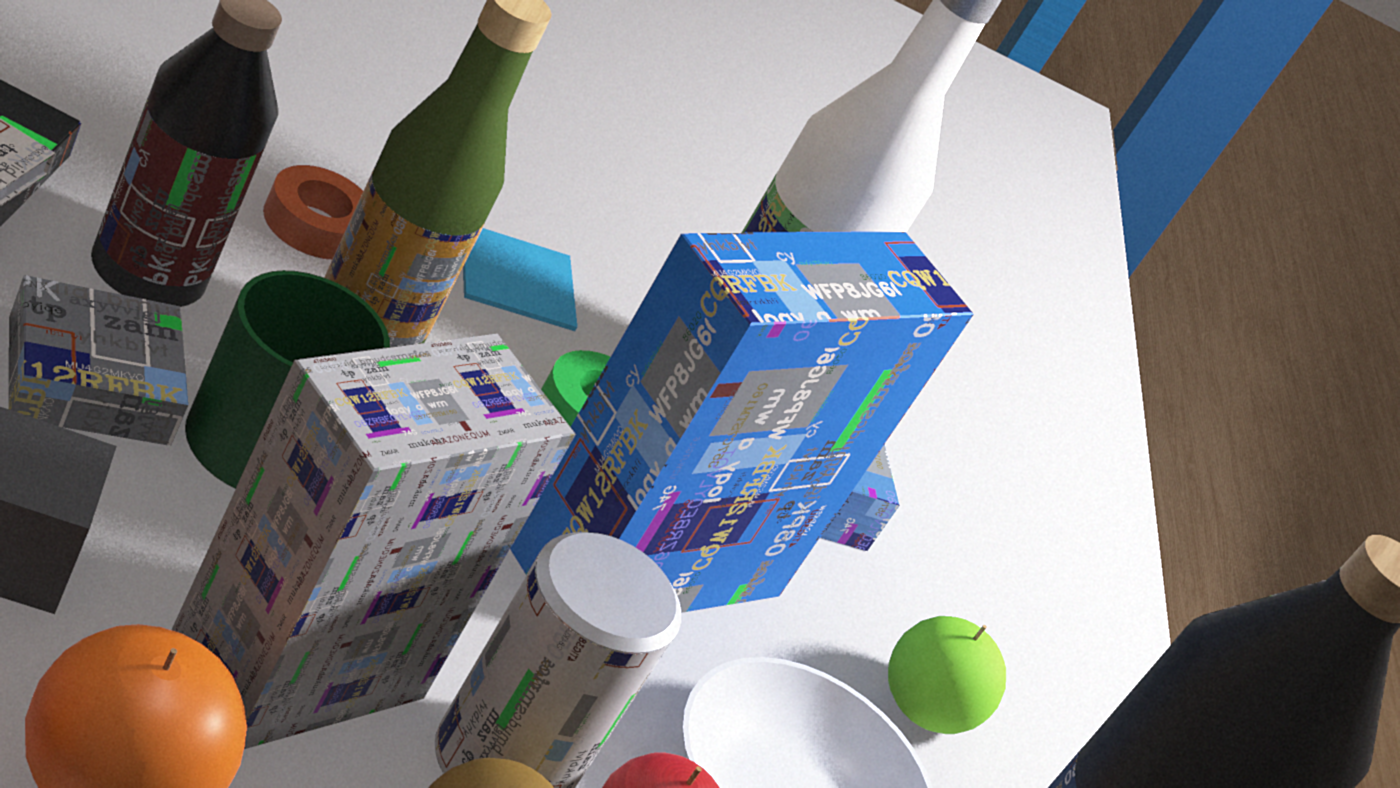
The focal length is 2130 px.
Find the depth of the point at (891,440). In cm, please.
129.0 centimetres
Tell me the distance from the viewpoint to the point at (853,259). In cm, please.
100.1 centimetres
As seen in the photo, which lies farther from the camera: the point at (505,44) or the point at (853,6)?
the point at (853,6)
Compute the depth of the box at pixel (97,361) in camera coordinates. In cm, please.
98.3 centimetres
